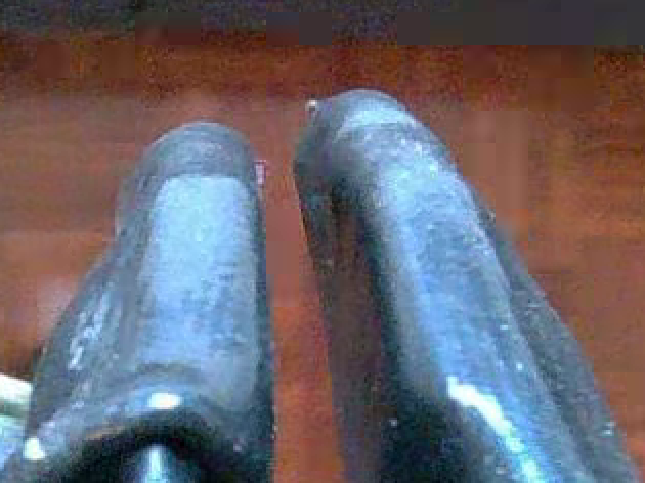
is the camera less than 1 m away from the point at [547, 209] yes
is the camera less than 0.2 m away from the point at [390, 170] yes
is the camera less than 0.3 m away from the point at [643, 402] no
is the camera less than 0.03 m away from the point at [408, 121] no
